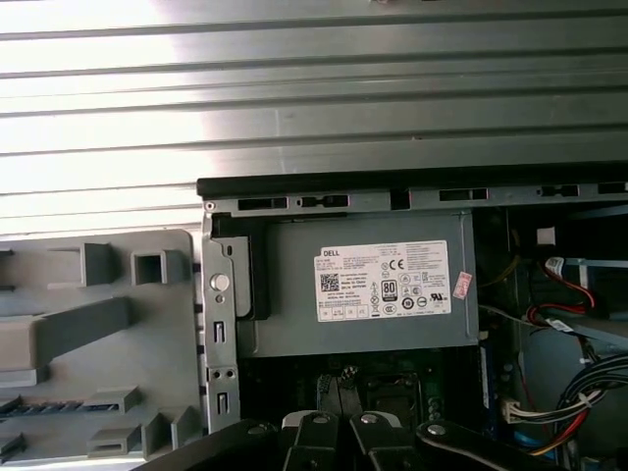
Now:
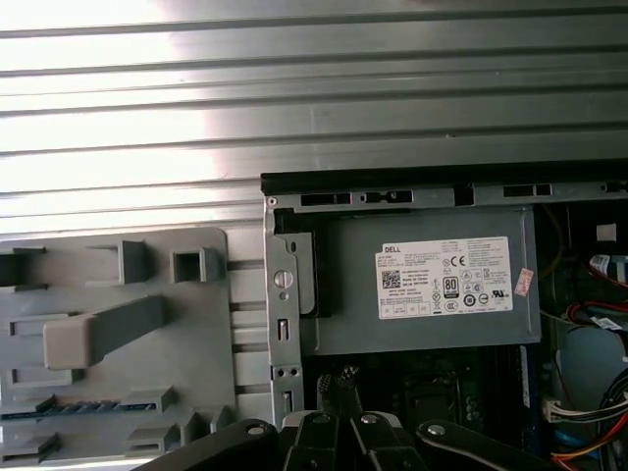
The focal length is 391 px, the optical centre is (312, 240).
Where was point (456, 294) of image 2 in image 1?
[395, 297]
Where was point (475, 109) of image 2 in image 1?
[440, 112]
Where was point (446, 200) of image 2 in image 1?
[382, 204]
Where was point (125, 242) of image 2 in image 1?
[87, 245]
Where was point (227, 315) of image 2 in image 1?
[192, 316]
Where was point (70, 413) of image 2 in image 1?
[34, 414]
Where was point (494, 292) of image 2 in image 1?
[432, 295]
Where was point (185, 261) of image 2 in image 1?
[152, 263]
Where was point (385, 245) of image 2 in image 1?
[323, 249]
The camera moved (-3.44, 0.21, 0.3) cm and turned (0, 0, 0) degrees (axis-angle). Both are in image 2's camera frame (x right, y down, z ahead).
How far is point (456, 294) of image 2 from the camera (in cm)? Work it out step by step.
Match in image 1: (395, 297)
Lens distortion: small
Corrected for the turn = (395, 297) rotated by (0, 0, 0) degrees = (395, 297)
Shift in x = 395 − 456 = -61 px
Pixels from centre = 395 − 312 = 83 px
Depth = (focal length × move right − pixels from centre × move ahead) / shift = (391 × (-3.44) − 83 × 0.3) / (-61) = (-1345.04 − 24.9) / (-61) = -1369.94 / (-61) = 22.5 cm
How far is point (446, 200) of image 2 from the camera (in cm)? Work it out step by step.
Match in image 1: (382, 204)
Lens distortion: small
Corrected for the turn = (382, 204) rotated by (0, 0, 0) degrees = (382, 204)
Shift in x = 382 − 446 = -64 px
Pixels from centre = 382 − 312 = 70 px
Depth = (focal length × move right − pixels from centre × move ahead) / shift = (391 × (-3.44) − 70 × 0.3) / (-64) = (-1345.04 − 21) / (-64) = -1366.04 / (-64) = 21.3 cm
